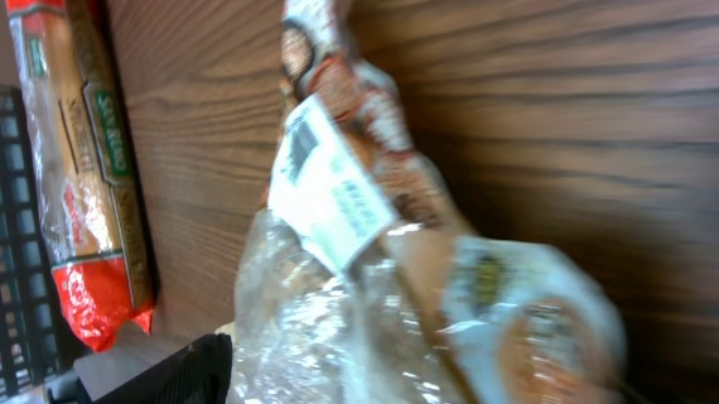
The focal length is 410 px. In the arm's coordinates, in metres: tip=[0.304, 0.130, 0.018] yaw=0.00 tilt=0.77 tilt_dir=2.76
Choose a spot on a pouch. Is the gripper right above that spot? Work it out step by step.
Pouch: at (396, 285)
Spot straight below the gripper: (391, 358)
Gap right in the image ≈ 0.003 m
Gap up in the image ≈ 0.019 m
Image right, in the arm's axes = (cos(yaw), sin(yaw)) = (cos(0.00), sin(0.00)) = (1.000, 0.000)
Image up, in the arm's axes = (-sin(yaw), cos(yaw)) = (0.000, 1.000)
Move = gap right * image right + gap up * image up = 0.003 * (1.000, 0.000) + 0.019 * (0.000, 1.000) = (0.003, 0.019) m
Target = tip + move = (0.304, 0.130) + (0.003, 0.019) = (0.307, 0.149) m
Distance to move = sqrt(0.003^2 + 0.019^2) = 0.019 m
Lined up (within 0.02 m)? 0.019 < 0.02, so yes
